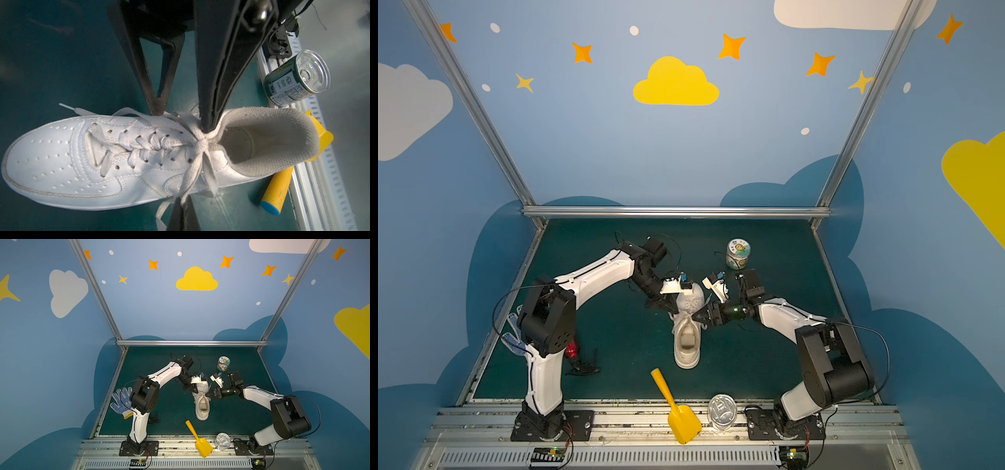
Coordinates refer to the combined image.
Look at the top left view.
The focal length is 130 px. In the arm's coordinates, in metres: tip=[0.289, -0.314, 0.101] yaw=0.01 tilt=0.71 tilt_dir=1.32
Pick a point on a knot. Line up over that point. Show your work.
Knot: at (202, 140)
Where the gripper would land: (175, 193)
Offset right in the picture ≈ 0.013 m
Offset up in the picture ≈ 0.041 m
Picture right, in the arm's axes = (cos(yaw), sin(yaw)) = (cos(0.01), sin(0.01)) = (1.000, 0.010)
Picture up, in the arm's axes = (-sin(yaw), cos(yaw)) = (-0.010, 1.000)
Move = offset right * picture right + offset up * picture up = 0.013 * (1.000, 0.010) + 0.041 * (-0.010, 1.000) = (0.013, 0.041) m
Goal = tip + move = (0.289, -0.314) + (0.013, 0.041) = (0.302, -0.273) m
Length of the move = sqrt(0.013^2 + 0.041^2) = 0.043 m
Lined up already (within 0.02 m)? 0.043 >= 0.02, so no
